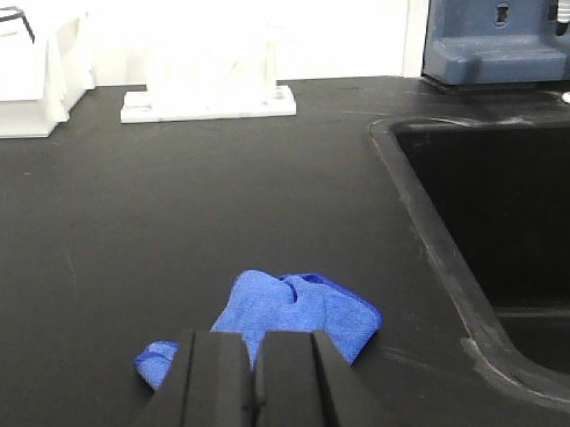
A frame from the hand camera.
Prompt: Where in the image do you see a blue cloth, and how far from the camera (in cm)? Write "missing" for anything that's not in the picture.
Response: column 289, row 310, 29.2 centimeters

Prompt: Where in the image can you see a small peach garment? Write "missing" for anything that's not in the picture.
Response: missing

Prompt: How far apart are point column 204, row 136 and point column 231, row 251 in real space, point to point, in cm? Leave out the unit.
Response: 24.9

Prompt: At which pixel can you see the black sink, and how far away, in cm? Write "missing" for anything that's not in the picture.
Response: column 532, row 216, 73.7 centimeters

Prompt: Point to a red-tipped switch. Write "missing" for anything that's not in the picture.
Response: missing

